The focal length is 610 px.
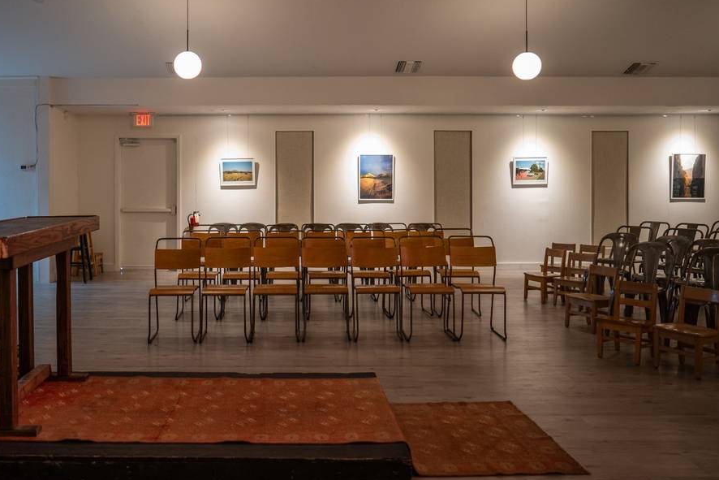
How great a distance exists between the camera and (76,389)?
3.94 meters

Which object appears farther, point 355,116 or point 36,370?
point 355,116

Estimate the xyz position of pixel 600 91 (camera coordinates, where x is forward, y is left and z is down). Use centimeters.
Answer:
(1170, -462, -285)

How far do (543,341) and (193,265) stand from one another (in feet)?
12.4

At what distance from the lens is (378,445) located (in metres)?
3.14

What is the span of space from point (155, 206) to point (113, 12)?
14.7ft

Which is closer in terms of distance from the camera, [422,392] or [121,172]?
[422,392]

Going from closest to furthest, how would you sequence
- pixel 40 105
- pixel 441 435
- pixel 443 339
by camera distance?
pixel 441 435, pixel 443 339, pixel 40 105

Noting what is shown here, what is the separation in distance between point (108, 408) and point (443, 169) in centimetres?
992

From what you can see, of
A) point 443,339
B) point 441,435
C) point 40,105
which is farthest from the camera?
point 40,105

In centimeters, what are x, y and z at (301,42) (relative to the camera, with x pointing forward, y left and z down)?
(999, 95, -324)

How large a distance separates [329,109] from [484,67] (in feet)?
9.94

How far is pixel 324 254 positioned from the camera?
6645mm

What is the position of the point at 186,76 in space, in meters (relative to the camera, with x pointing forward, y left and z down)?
(7.70, 2.20, -2.07)

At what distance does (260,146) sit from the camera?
41.0ft

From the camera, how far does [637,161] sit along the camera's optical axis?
1281 cm

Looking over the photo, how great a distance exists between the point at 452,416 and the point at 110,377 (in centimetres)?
238

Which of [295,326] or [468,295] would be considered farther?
[468,295]

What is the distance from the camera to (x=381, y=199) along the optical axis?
1261 cm

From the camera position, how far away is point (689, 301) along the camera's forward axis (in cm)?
551

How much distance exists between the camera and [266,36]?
9.76 m

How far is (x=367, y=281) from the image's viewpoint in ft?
28.7

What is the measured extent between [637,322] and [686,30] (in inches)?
263
